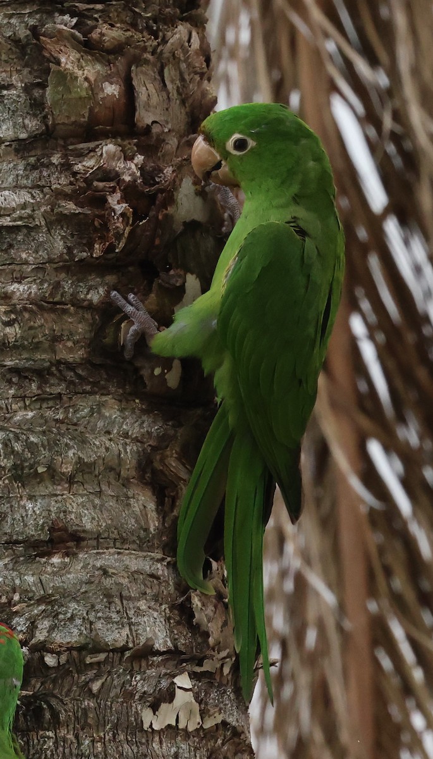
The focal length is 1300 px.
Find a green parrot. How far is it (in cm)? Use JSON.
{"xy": [257, 345], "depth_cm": 63.8}
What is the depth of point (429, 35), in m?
0.802
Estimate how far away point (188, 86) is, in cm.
63.2
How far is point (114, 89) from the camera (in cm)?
60.1
